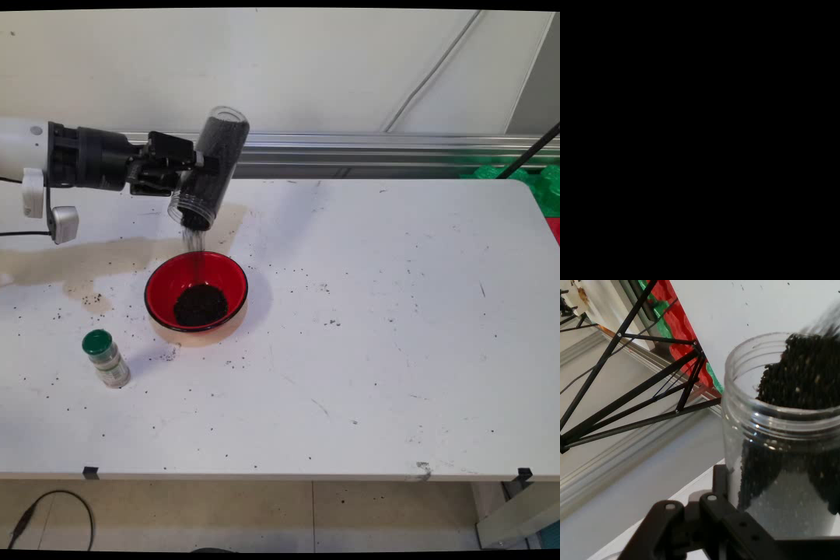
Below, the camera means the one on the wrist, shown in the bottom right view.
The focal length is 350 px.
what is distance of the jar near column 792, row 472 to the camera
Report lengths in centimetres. About 13.8 centimetres
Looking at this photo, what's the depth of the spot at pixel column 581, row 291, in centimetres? About 202.2 centimetres
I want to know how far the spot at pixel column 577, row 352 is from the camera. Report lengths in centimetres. About 257.3 centimetres
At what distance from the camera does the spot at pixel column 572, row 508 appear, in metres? About 1.092 metres
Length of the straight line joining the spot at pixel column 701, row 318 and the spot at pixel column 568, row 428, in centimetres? About 112.3 centimetres
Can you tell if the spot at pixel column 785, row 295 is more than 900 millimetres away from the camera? No
